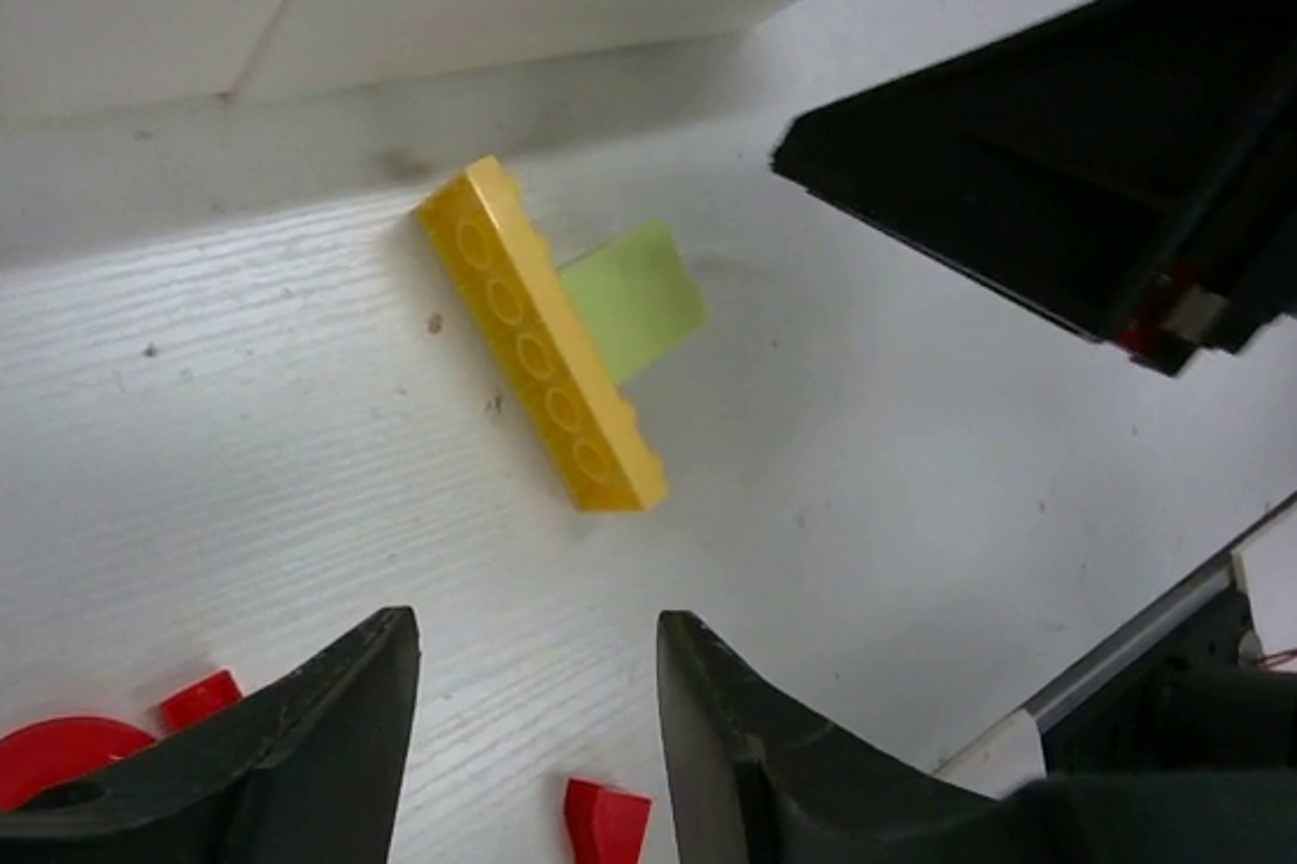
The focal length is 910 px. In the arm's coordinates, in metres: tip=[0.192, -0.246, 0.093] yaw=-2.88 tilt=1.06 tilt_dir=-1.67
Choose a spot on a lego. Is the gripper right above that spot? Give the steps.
Lego: pixel (494, 250)
Where the gripper would land: (367, 616)
Error right in the picture ≈ 0.021 m
Error up in the picture ≈ 0.089 m
Picture right, in the arm's axes = (cos(yaw), sin(yaw)) = (cos(-2.88), sin(-2.88)) = (-0.966, -0.259)
Picture up, in the arm's axes = (-sin(yaw), cos(yaw)) = (0.259, -0.966)
Move = error right · picture right + error up · picture up = 0.021 · (-0.966, -0.259) + 0.089 · (0.259, -0.966) = (0.003, -0.091) m
New position = tip + move = (0.192, -0.246) + (0.003, -0.091) = (0.195, -0.337) m
Distance to move = √(0.003² + (-0.091)²) = 0.091 m
Lined up (within 0.02 m)? 0.091 ≥ 0.02, so no
